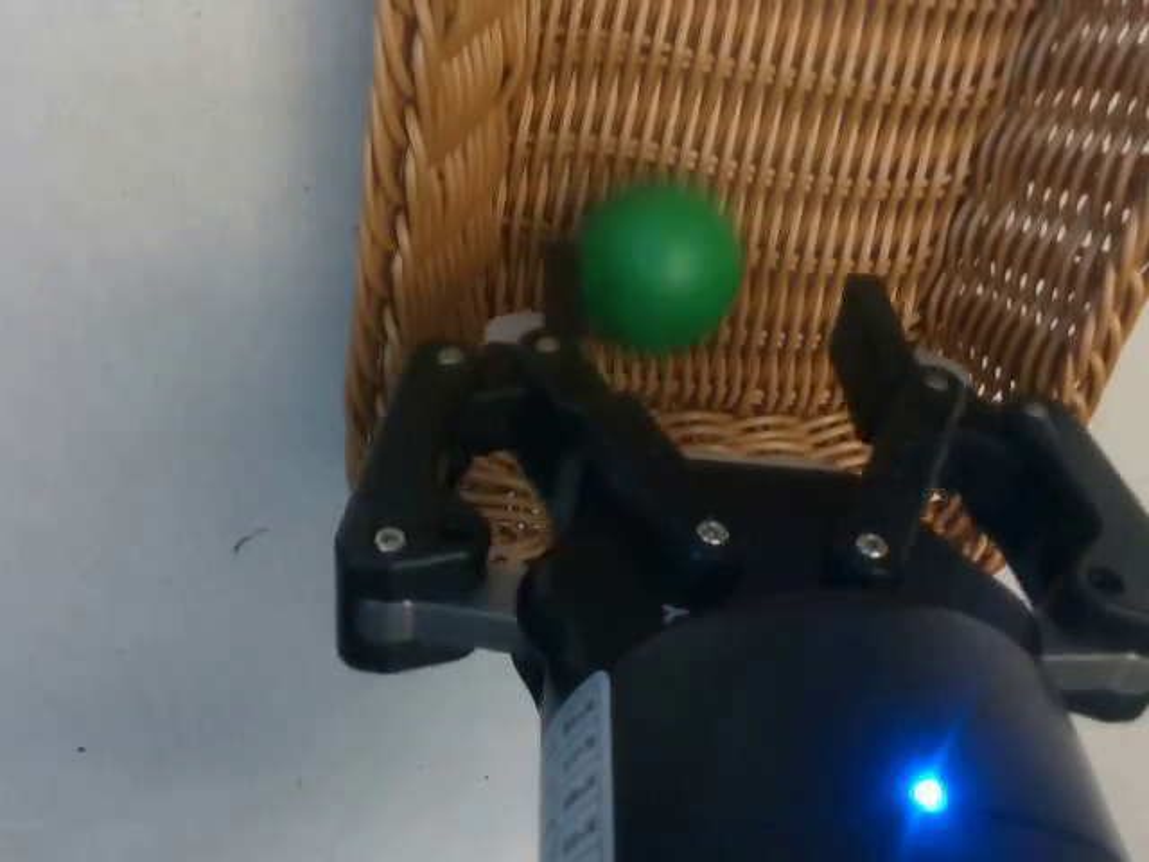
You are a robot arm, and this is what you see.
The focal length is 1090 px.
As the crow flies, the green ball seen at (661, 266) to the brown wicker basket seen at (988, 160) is 10.5 centimeters.
